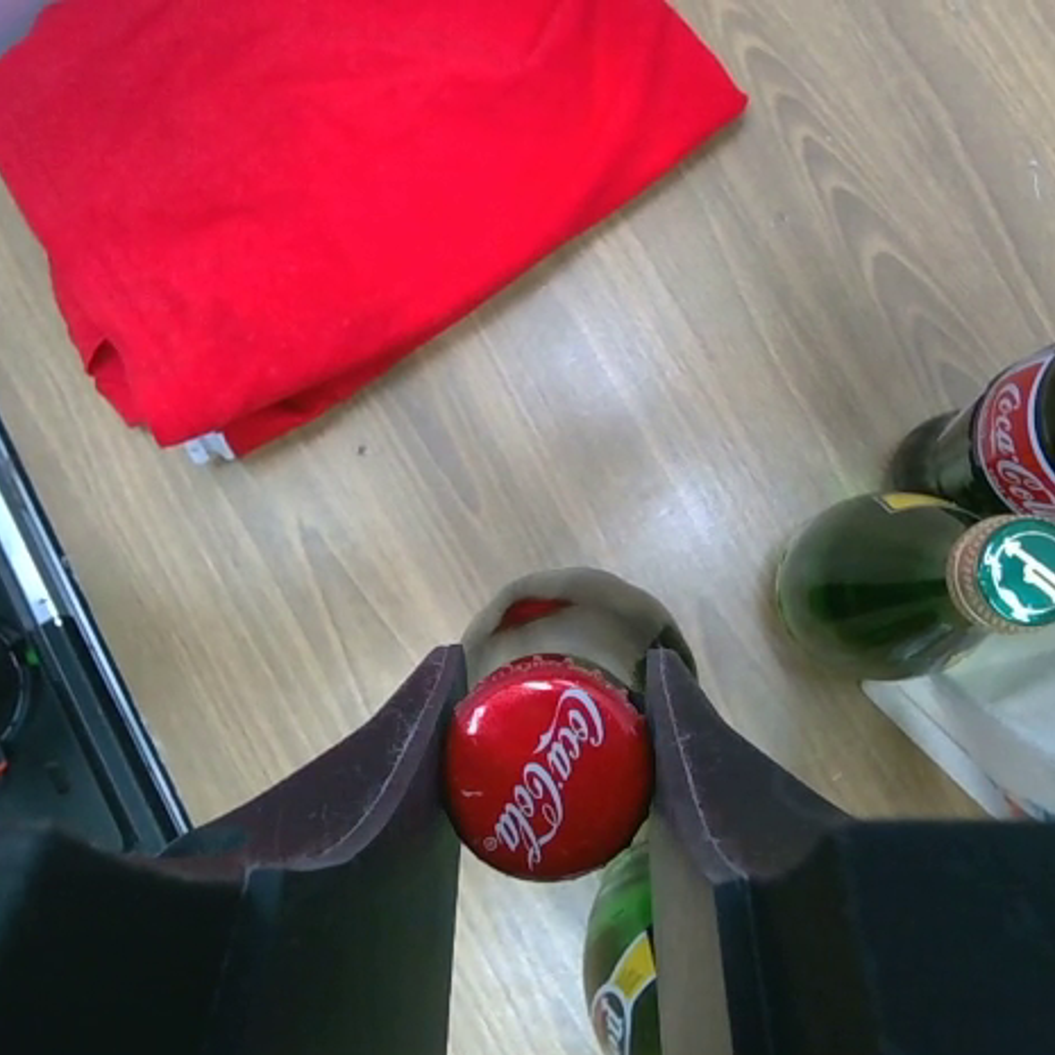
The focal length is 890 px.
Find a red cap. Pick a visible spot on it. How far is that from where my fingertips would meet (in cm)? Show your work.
Where the fingertips would meet: pixel (557, 667), depth: about 14.9 cm
Red cap: pixel (550, 749), depth: about 10.3 cm
Forward = object depth - fingertip depth = 10.3 - 14.9 = -4.6 cm
Right of the fingertips: about 0.1 cm
Down from the fingertips: about 0.4 cm
Total distance = sqrt(forward^2 + right^2 + down^2) = sqrt((-4.6)^2 + 0.1^2 + 0.4^2) = 4.6 cm
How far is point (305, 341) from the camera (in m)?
0.375
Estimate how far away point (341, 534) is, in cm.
39.8
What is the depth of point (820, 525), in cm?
32.1
